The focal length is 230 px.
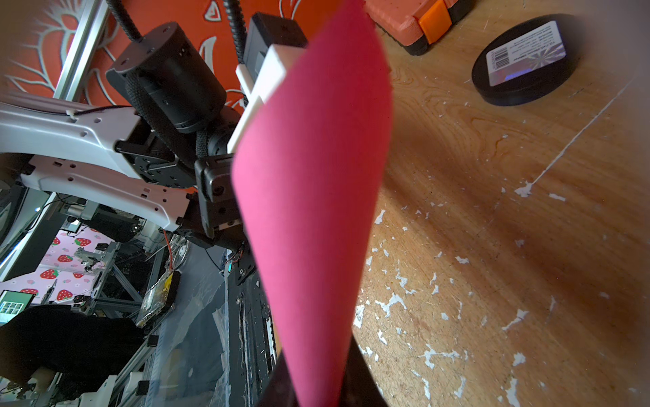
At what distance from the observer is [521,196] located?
200 millimetres

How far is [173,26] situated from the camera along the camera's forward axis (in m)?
0.175

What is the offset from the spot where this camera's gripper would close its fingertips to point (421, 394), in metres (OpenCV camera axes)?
(0.088, 0.105, 0.099)

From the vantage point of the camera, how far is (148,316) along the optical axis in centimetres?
71.7

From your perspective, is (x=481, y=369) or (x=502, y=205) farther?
(x=502, y=205)

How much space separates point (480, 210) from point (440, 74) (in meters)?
0.198

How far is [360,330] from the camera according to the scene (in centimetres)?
25.4

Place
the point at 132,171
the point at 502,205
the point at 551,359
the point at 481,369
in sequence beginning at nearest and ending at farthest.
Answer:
the point at 551,359 → the point at 481,369 → the point at 502,205 → the point at 132,171

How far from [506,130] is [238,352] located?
0.474 m

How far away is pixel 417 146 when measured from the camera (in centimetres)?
29.7

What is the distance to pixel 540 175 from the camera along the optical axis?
0.644 ft

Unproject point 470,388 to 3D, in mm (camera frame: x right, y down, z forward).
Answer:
(117, 136, 175)

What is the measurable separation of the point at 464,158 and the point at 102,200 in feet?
1.624

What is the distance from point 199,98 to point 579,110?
0.328 m

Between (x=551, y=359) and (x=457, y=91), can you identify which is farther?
(x=457, y=91)

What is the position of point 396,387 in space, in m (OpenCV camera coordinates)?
(0.072, 0.161, 0.209)

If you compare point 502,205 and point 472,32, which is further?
point 472,32

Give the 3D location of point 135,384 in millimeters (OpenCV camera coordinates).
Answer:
(-516, 488, 644)

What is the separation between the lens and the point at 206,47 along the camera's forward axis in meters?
0.563

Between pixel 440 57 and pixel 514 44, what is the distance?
106 millimetres

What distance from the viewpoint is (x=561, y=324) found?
0.513 feet

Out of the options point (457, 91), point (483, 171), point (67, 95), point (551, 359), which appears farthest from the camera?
point (67, 95)

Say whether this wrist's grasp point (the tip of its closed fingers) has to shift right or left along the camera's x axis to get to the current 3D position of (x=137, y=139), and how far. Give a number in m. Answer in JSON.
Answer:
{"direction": "left", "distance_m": 0.193}

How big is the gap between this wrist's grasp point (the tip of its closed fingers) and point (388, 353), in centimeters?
17.3

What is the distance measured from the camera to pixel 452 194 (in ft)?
0.793

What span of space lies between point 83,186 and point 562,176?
547mm

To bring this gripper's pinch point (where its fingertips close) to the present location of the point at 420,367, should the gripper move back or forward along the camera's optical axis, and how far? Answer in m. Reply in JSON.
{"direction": "forward", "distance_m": 0.107}
